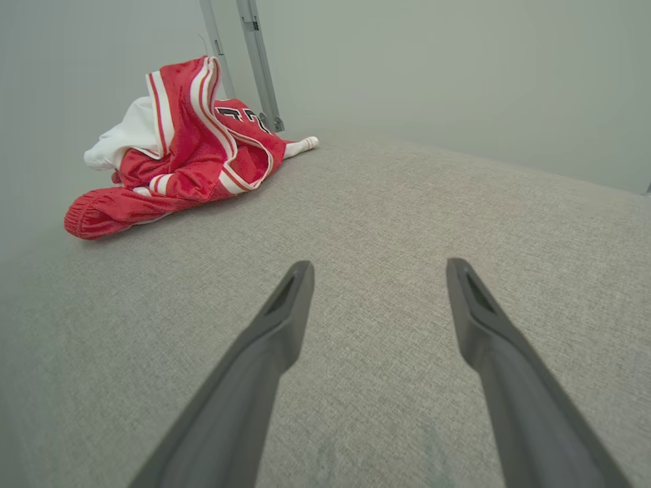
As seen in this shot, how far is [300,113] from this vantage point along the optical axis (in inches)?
39.40

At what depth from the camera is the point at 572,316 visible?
0.602 feet

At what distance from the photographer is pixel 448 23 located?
1.940 feet

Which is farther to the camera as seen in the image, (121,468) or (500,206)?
(500,206)

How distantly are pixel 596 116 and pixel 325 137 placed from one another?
0.457 metres

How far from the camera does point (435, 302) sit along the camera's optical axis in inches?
8.31

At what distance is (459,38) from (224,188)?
0.540 meters

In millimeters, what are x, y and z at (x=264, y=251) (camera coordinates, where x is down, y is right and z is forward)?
(6, -49, 288)

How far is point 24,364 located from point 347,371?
24.2cm

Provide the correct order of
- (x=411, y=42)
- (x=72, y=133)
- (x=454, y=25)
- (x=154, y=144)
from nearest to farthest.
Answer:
(x=154, y=144) → (x=454, y=25) → (x=411, y=42) → (x=72, y=133)

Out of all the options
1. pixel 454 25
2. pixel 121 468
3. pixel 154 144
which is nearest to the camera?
pixel 121 468

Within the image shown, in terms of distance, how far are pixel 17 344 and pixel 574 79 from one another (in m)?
0.770

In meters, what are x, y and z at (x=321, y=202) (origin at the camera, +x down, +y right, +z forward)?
(-0.041, -0.003, 0.335)

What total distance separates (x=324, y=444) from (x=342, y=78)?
2.757ft

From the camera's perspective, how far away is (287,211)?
1.092ft

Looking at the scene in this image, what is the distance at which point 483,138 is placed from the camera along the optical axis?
2.166 feet

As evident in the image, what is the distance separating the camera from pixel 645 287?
190 mm

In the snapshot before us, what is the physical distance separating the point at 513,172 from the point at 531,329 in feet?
0.775

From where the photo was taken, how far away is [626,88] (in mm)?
457

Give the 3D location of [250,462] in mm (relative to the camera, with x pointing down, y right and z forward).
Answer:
(42, -14, 65)

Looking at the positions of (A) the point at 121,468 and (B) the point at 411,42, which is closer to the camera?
(A) the point at 121,468

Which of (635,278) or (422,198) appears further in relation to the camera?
(422,198)

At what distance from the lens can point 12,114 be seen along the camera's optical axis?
27.15 inches
